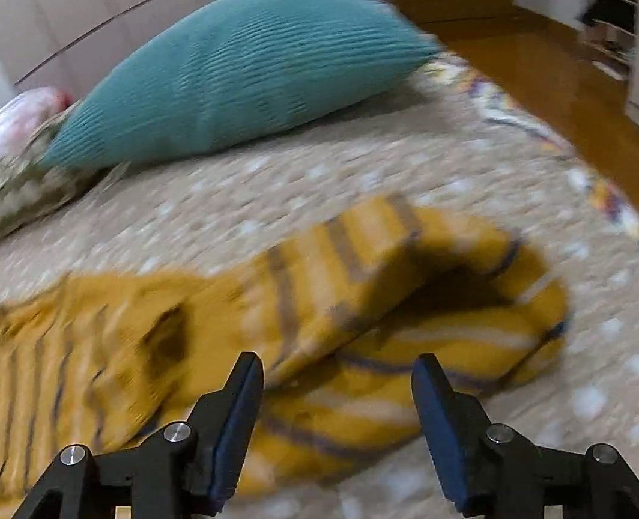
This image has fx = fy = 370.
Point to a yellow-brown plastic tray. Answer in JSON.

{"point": null}

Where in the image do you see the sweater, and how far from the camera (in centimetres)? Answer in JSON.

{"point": [283, 332], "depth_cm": 19}

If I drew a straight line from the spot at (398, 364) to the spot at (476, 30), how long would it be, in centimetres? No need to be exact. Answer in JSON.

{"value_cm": 269}

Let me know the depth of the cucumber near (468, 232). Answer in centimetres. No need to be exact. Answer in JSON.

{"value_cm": null}

